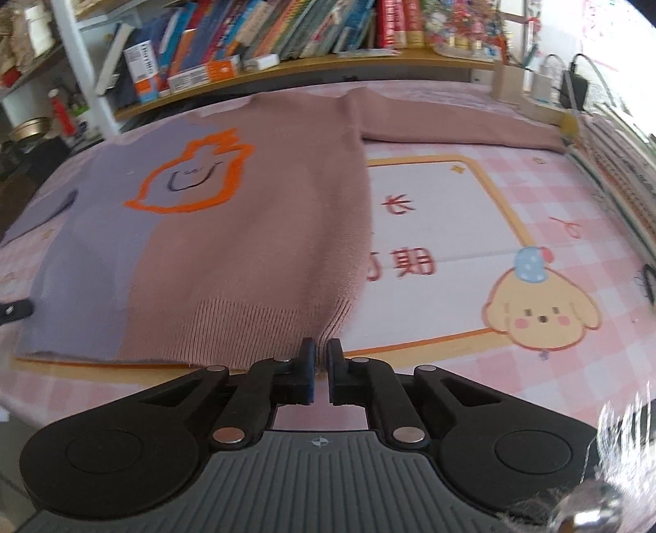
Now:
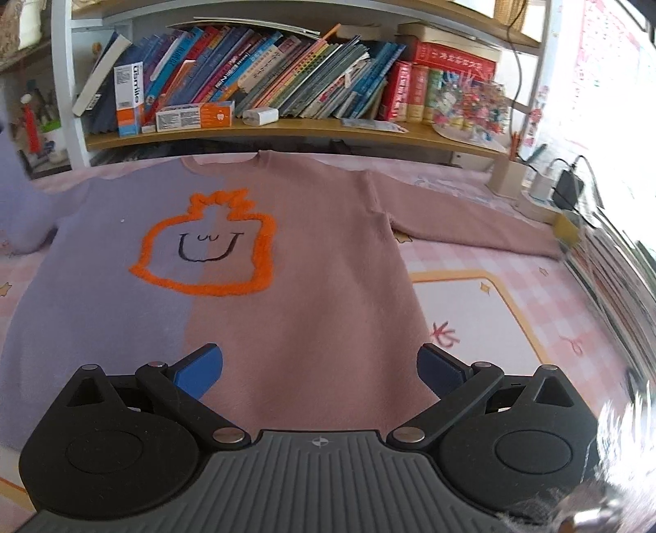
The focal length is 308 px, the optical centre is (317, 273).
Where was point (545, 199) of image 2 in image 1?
[548, 99]
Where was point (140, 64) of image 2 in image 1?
[148, 42]
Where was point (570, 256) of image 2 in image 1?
[573, 148]
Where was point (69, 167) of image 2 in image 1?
[102, 139]
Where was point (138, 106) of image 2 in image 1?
[153, 76]
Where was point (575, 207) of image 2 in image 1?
[583, 107]
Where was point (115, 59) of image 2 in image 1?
[123, 43]
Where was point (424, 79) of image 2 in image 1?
[416, 6]
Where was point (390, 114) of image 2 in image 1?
[385, 41]
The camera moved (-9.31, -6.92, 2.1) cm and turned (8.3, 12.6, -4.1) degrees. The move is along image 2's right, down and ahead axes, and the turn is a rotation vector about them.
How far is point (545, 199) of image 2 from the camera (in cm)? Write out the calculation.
In image 1: (548, 99)
Lens distortion: too large to triangulate
Depth by eye ≈ 41.7 cm
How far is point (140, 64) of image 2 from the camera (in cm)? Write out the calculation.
In image 1: (148, 42)
Lens distortion: too large to triangulate
Depth by eye ≈ 40.5 cm
